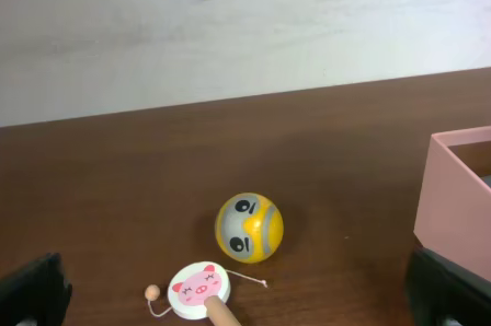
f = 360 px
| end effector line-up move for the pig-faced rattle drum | 3.2 centimetres to the left, 15.4 centimetres down |
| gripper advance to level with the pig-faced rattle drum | 13.1 centimetres |
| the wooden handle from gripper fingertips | 18.5 centimetres |
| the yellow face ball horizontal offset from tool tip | 0.8 centimetres to the right |
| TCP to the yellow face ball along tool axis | 15.6 centimetres |
